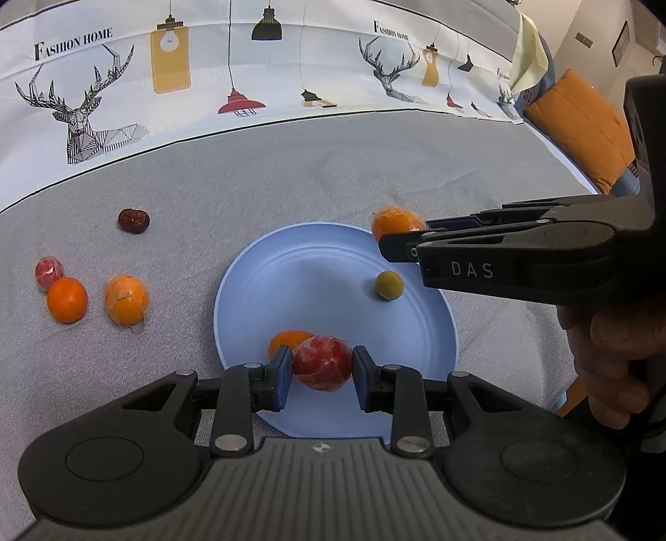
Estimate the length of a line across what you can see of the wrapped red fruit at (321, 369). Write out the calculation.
Actual span ≈ 2.7 cm
Opposite edges: (321, 334), (321, 390)
Span in pixels = 390 − 334 = 56 px
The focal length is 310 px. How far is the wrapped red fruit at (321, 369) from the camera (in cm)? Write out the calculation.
Distance = focal length × actual span ÷ span in pixels = 310 × 2.7 ÷ 56 = 14.9 cm
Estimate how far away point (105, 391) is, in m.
0.17
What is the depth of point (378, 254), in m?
0.29
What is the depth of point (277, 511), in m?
0.04
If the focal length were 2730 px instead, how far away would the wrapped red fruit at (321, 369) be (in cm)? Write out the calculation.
Distance = focal length × actual span ÷ span in pixels = 2730 × 2.7 ÷ 56 = 131.6 cm
